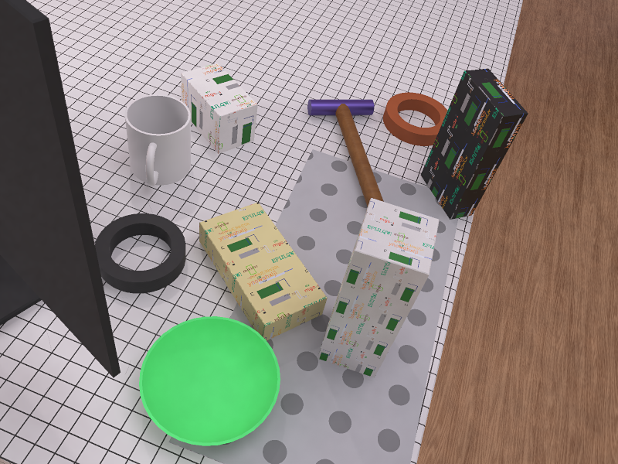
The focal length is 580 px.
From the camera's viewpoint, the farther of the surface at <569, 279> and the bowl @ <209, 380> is the surface at <569, 279>.
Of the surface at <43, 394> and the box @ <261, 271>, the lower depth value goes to the surface at <43, 394>.
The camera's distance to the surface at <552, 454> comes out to 143.2 cm.
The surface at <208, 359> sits 66.0 cm from the camera.
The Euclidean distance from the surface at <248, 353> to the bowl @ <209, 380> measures 5.2 cm.
